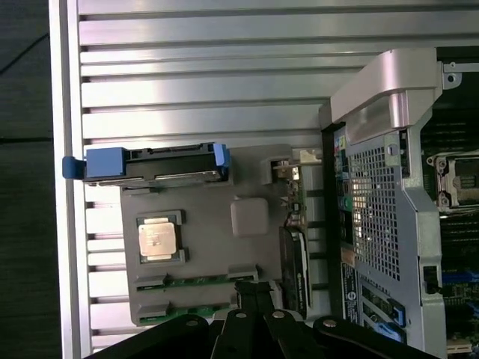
the square silver processor chip at (x=157, y=237) grip opening (mm) = 43
depth to the square silver processor chip at (x=157, y=237) (mm) = 348
